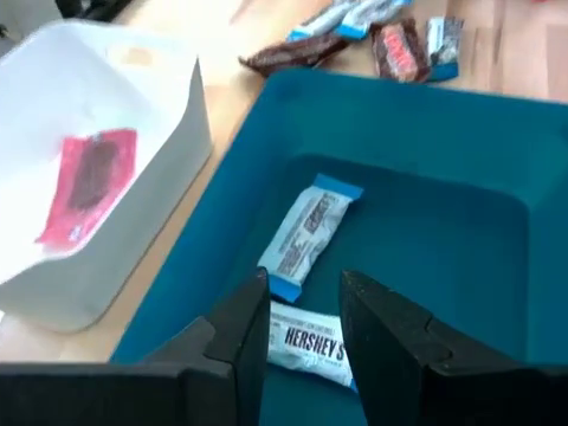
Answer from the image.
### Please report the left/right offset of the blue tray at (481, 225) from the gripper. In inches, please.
Looks like 4.8 inches to the right.

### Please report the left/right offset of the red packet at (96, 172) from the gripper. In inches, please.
Looks like 5.6 inches to the left.

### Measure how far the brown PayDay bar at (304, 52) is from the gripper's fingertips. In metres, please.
Something like 0.275 metres.

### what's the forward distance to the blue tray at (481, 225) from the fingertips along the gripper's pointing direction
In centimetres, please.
Roughly 12.8 centimetres ahead of the tips.

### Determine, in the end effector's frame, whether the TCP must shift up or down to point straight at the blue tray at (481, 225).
You'd move down.

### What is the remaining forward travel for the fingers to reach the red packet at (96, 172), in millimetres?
About 188 millimetres along the axis.

